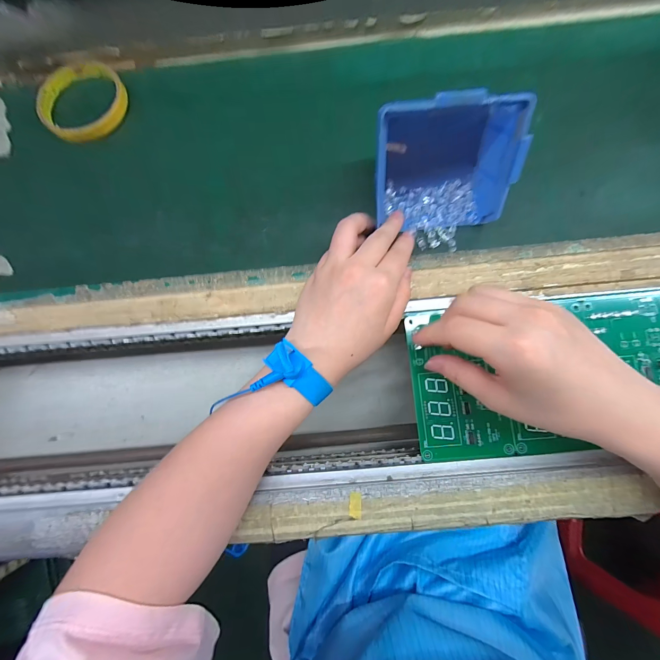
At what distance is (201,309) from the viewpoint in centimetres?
26.6

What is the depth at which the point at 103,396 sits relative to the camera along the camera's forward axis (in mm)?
379

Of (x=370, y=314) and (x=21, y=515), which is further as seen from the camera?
(x=21, y=515)

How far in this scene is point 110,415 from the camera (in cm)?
37.6

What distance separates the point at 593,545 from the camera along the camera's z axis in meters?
0.923

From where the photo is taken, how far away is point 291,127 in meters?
0.295

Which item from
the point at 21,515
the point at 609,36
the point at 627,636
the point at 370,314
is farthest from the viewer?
the point at 627,636

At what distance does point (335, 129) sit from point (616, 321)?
0.307 metres

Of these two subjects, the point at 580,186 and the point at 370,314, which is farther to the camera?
the point at 580,186

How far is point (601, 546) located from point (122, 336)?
1353 mm

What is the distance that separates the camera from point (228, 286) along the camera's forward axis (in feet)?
0.871

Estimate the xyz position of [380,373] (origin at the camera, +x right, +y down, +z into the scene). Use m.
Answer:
(0.061, 0.053, 0.371)

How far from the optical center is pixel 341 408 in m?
0.362

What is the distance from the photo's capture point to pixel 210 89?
303 millimetres

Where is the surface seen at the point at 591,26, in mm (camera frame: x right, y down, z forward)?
(253, -292, 292)

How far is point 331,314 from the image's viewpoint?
0.220 metres

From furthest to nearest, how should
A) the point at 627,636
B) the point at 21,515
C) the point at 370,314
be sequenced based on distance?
the point at 627,636, the point at 21,515, the point at 370,314

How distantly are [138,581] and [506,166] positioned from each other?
36.9 cm

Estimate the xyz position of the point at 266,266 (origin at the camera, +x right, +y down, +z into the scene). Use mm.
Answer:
(-56, -56, 267)

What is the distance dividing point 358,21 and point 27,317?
0.411m

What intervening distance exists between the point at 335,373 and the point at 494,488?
0.154m

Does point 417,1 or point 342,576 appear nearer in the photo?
point 417,1

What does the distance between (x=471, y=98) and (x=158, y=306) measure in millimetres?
282
